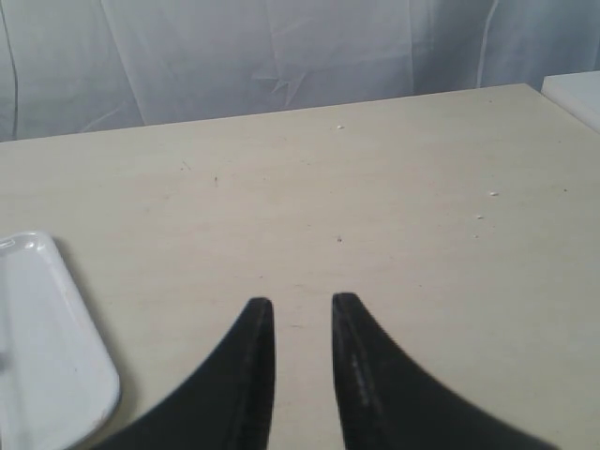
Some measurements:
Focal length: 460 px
Question: how far do I still have to push forward to be even with the white rectangular tray located at (x=59, y=379)
A rough figure will do.
Answer: approximately 0.14 m

Question: Is the white rectangular tray located at (x=59, y=379) positioned to the left or right of the gripper in this frame?
Answer: left

